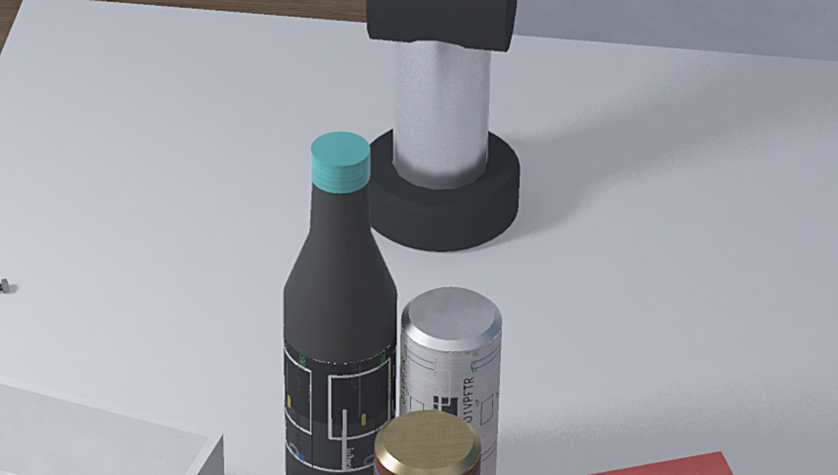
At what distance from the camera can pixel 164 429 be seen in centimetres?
165.1

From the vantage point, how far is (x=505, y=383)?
1788 millimetres

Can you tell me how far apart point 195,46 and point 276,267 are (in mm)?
246

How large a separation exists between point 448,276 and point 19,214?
0.269 m

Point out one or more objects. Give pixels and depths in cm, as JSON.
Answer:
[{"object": "bottle", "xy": [338, 323], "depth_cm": 160.2}]

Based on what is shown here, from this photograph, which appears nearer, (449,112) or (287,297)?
(287,297)

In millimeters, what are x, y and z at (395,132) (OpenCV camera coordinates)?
(-14, -64, 1878)

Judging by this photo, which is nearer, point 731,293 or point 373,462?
point 373,462

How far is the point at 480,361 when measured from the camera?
5.292ft

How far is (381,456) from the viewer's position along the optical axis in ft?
5.036

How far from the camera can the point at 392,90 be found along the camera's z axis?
6.633 ft

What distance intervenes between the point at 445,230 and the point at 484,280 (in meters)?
0.039

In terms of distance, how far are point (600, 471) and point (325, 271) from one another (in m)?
0.230

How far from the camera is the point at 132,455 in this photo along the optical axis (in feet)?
5.483

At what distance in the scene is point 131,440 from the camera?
166.5 centimetres

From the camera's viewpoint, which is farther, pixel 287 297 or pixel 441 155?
pixel 441 155

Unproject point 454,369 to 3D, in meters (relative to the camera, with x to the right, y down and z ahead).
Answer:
(0.018, 0.068, 1.610)

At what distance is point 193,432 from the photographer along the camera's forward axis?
5.398 feet
